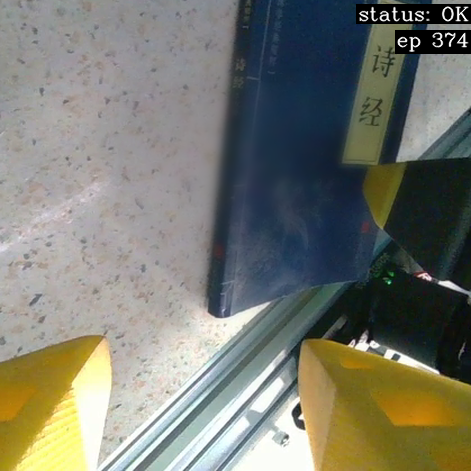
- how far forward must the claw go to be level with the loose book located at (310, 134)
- 6.1 inches more.
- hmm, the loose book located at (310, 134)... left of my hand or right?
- From what I can see, right.
